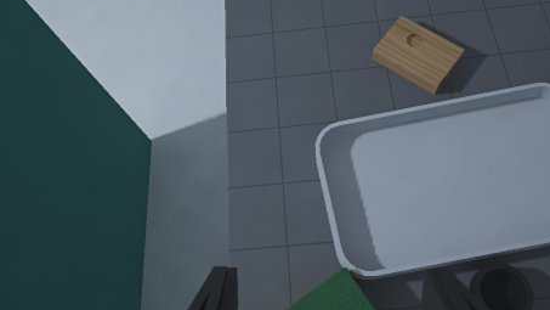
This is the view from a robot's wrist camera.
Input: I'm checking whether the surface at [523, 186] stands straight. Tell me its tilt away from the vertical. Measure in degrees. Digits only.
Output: 90
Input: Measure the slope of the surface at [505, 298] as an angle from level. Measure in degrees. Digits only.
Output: 0
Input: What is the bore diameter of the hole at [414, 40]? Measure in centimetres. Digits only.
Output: 1.6
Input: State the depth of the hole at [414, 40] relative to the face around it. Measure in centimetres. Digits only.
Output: 0.4
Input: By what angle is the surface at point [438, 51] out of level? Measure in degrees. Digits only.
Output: 0
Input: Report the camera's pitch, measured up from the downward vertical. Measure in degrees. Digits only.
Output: 22
